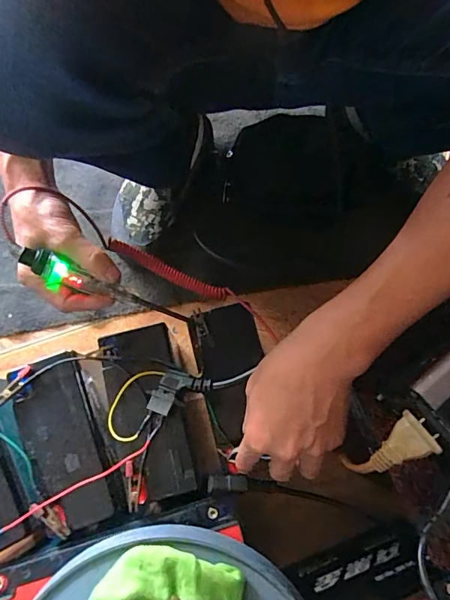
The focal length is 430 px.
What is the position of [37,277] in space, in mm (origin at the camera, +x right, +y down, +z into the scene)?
(-172, -21, 397)

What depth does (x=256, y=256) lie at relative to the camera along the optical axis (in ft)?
2.153

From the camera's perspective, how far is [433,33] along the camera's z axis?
0.379m

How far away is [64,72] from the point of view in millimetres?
246

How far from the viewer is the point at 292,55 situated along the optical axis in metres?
0.480

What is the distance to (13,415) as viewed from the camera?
0.441m

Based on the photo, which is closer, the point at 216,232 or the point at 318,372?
the point at 318,372

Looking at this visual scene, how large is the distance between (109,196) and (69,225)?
290mm

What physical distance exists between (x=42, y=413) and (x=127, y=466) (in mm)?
105

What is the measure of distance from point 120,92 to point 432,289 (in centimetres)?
24.8

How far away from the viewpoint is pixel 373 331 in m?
0.310

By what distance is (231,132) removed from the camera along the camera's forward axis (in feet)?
2.271

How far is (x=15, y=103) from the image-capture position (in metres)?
0.251

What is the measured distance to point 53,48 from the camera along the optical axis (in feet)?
0.781

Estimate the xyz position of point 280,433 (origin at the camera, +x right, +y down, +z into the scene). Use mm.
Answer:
(44, 104, 337)

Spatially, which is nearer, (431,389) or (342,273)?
(431,389)

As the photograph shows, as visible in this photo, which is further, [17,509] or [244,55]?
[244,55]

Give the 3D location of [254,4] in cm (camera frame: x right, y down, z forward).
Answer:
(2.6, -25.9, 37.8)

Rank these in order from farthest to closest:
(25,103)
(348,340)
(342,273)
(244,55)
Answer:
(342,273) > (244,55) > (348,340) > (25,103)

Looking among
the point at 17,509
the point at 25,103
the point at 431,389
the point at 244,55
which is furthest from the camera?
the point at 244,55

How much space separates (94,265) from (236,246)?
30.4 cm

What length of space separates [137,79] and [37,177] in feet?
0.539

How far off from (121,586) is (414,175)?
61.0 cm
